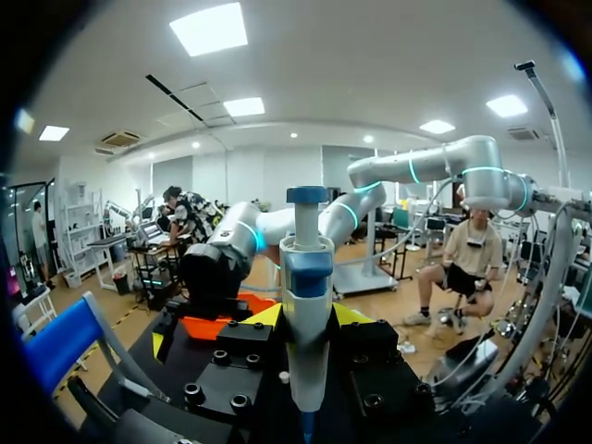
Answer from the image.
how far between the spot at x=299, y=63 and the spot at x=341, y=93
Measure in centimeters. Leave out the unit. 99.3
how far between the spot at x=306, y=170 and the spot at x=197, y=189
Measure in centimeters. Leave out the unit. 313.8
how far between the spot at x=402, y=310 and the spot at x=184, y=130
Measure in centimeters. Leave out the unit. 470.3
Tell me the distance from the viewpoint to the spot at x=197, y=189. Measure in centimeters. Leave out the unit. 489.7
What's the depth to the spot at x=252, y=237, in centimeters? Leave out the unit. 37.0
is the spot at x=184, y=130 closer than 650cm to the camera Yes
